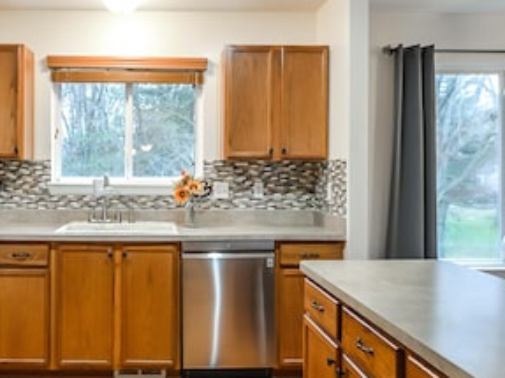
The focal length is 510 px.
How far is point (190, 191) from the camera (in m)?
3.559
